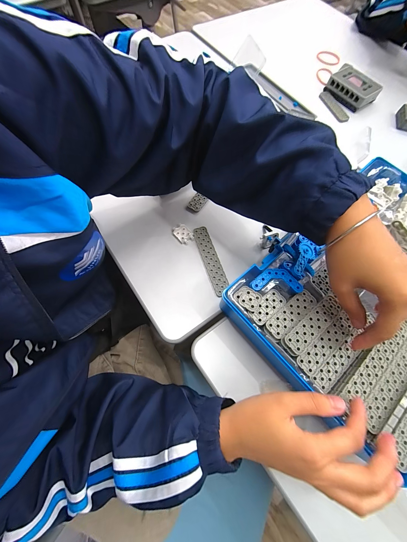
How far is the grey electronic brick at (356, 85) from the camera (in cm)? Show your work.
Endpoints: (331, 75), (372, 102)
Actual size ≈ 11.8 cm
Size in the image = √((372 - 331)² + (102 - 75)²) = 49 px
Focal length ≈ 210 px
Distance = focal length · actual size / size in the image = 210 · 11.8 / 49 = 50.6 cm
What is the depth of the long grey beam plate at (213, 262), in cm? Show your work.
Endpoints: (194, 228), (221, 296)
Actual size ≈ 12.1 cm
Size in the image = √((221 - 194)² + (296 - 228)²) = 73 px
Distance = focal length · actual size / size in the image = 210 · 12.1 / 73 = 34.8 cm
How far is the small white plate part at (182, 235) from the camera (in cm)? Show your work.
Endpoints: (173, 227), (189, 242)
Actual size ≈ 3.7 cm
Size in the image = √((189 - 173)² + (242 - 227)²) = 22 px
Distance = focal length · actual size / size in the image = 210 · 3.7 / 22 = 35.3 cm
